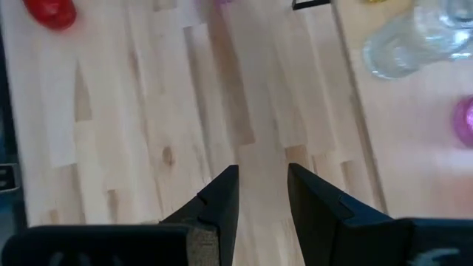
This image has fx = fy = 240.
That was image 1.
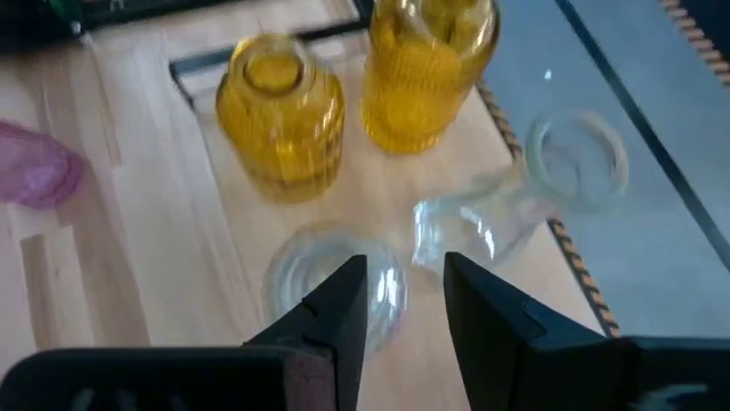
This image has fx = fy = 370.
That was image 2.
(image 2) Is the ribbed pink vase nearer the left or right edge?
left
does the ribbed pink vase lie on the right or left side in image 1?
right
